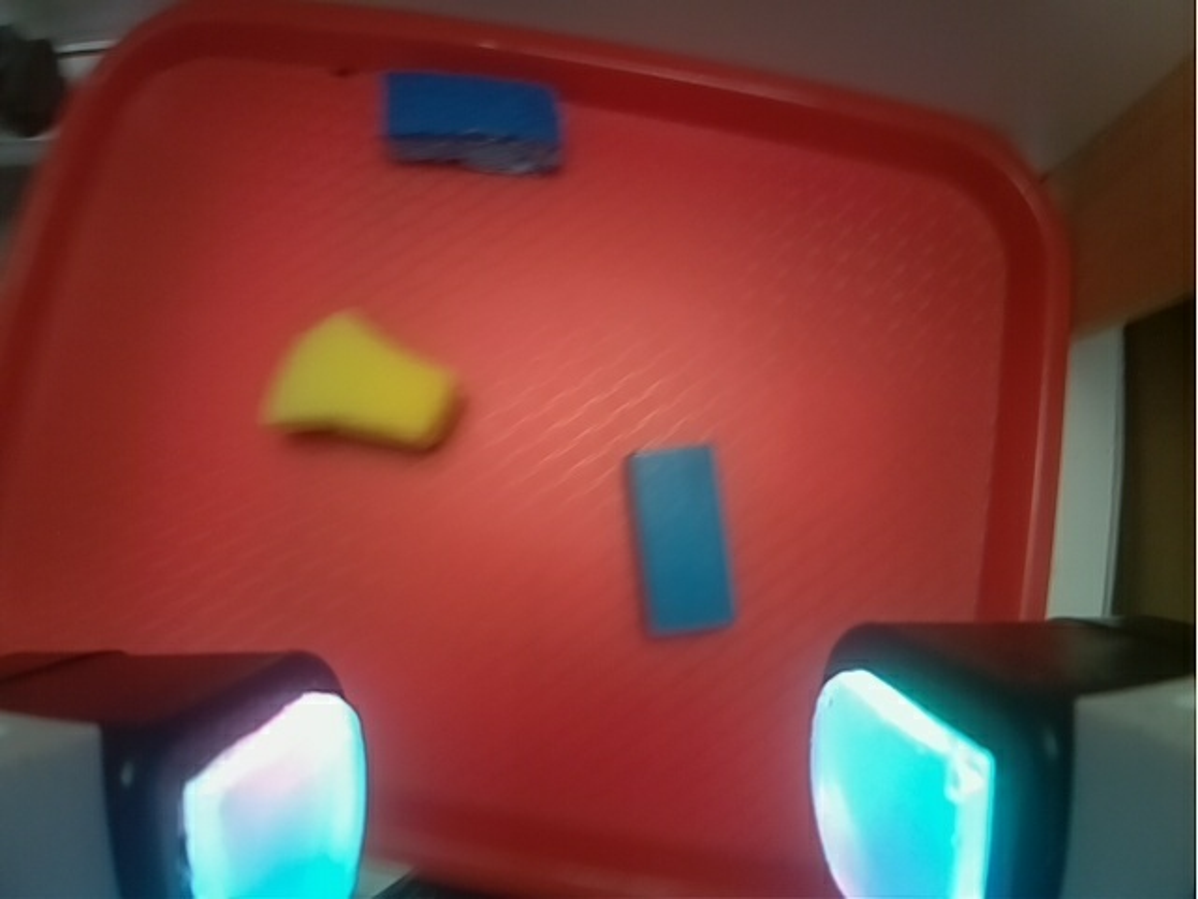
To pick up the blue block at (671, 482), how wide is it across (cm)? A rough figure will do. 3 centimetres
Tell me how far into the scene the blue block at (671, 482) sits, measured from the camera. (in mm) 213 millimetres
